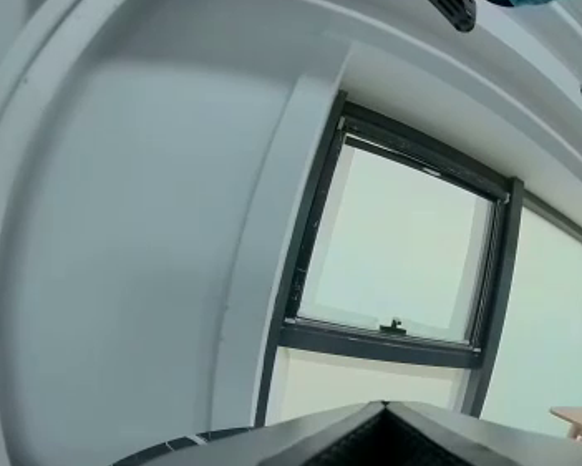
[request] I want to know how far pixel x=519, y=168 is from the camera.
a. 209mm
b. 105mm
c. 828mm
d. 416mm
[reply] c.
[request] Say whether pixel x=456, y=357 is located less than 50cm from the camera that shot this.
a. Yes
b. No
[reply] b.
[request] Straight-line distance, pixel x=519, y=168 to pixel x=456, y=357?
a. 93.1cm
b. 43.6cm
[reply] a.
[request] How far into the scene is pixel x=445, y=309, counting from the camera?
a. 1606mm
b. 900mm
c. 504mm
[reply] b.
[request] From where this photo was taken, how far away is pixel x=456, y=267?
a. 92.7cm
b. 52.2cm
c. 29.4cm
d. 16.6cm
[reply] a.
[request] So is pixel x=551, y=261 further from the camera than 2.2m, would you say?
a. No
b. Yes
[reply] a.
